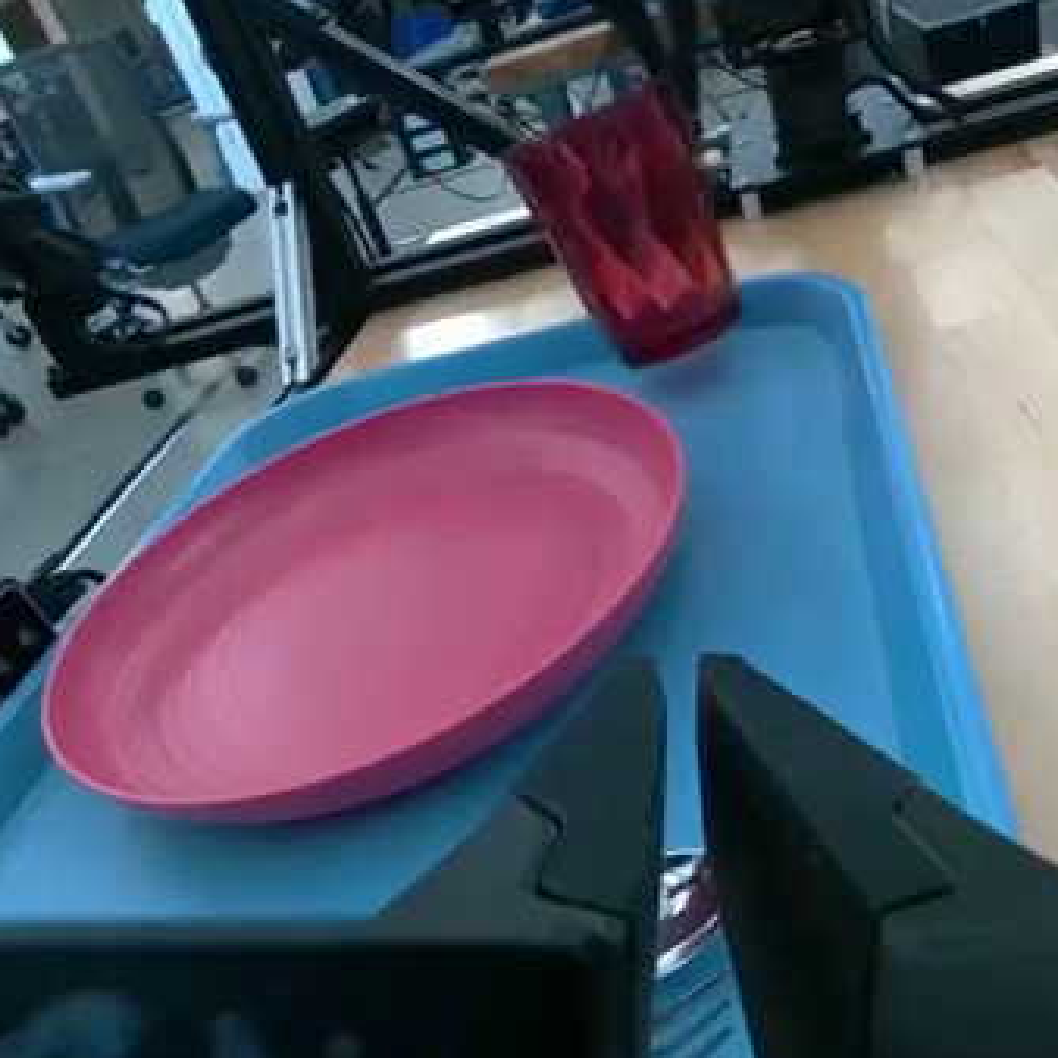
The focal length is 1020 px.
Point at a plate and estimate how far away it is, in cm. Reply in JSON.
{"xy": [386, 596], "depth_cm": 41.5}
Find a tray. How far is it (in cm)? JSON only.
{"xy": [802, 583], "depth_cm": 35.1}
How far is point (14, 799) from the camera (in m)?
0.374
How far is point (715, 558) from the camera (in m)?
0.379
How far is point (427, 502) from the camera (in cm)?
46.7
